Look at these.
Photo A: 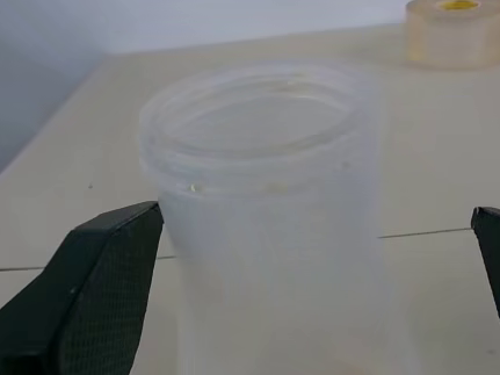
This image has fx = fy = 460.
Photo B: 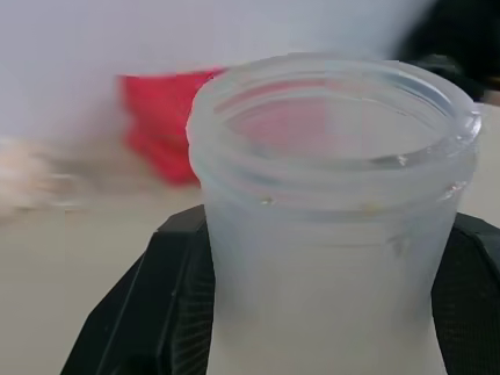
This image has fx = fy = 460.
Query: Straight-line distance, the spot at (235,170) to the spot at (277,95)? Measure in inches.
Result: 1.0 inches.
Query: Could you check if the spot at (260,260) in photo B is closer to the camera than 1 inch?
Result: Nope.
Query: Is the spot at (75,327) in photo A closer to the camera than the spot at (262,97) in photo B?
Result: Yep.
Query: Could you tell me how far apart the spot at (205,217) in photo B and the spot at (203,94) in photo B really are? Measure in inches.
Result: 0.8 inches.
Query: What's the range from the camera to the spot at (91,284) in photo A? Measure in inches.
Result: 2.6 inches.
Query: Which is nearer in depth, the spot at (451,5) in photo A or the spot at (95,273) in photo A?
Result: The spot at (95,273) in photo A.
